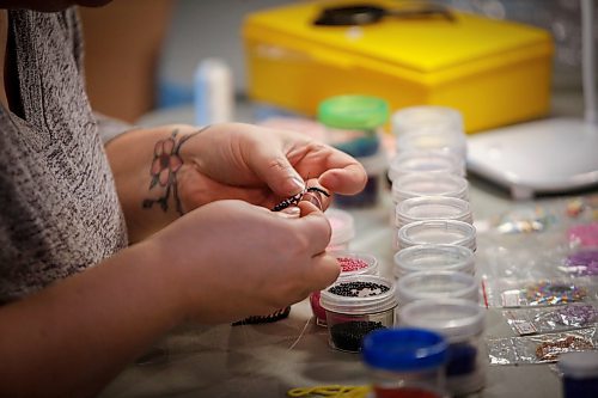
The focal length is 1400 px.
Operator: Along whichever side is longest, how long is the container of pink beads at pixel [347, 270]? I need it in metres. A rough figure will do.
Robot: Approximately 0.04 metres.
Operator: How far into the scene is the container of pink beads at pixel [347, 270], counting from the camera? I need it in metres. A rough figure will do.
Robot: I'd estimate 0.76 metres.
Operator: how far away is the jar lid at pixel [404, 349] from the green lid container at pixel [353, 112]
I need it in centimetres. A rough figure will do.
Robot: The distance is about 35 centimetres.
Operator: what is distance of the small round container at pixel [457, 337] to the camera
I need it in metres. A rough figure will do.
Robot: 0.64 metres.
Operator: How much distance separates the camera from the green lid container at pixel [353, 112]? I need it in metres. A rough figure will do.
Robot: The green lid container at pixel [353, 112] sits about 0.94 metres away.
